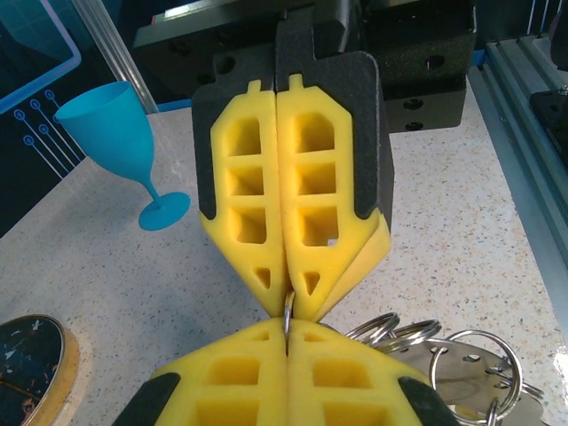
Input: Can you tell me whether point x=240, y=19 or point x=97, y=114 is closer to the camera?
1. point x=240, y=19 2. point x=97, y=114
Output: 1.
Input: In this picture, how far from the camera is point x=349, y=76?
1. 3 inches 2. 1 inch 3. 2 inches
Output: 1.
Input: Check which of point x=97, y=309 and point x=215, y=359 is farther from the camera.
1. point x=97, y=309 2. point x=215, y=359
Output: 1.
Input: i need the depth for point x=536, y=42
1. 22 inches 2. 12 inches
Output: 1.
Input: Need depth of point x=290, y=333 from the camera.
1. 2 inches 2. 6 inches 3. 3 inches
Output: 3.
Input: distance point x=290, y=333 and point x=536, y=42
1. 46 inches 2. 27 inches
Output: 2.
